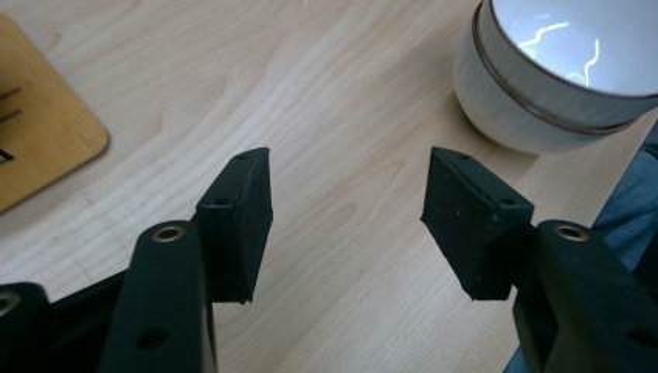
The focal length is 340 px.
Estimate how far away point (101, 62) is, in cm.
22.7
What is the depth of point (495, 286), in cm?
8.2
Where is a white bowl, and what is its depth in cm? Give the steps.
Position in the image: (517, 128)
Edges: (458, 51), (573, 149)
Size in pixels = √((573 - 458)² + (149 - 51)²) = 151 px
Actual size ≈ 9.3 cm
Distance = focal length · actual size / size in pixels = 340 · 9.3 / 151 = 20.9 cm
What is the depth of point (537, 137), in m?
0.203
